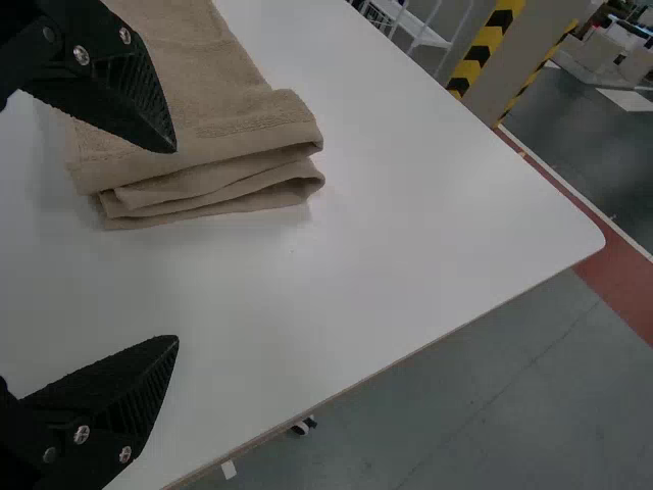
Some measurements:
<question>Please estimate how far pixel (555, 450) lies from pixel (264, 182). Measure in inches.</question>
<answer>56.3in</answer>
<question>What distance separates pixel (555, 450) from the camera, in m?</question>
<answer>I'd estimate 1.272m.</answer>
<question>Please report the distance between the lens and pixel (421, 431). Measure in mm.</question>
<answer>Somewhere near 1152mm.</answer>
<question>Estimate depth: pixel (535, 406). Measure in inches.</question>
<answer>The camera is 53.4in from pixel (535, 406).</answer>
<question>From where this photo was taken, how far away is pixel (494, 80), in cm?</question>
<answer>That's 242.1cm.</answer>
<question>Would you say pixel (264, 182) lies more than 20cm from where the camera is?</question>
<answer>Yes.</answer>
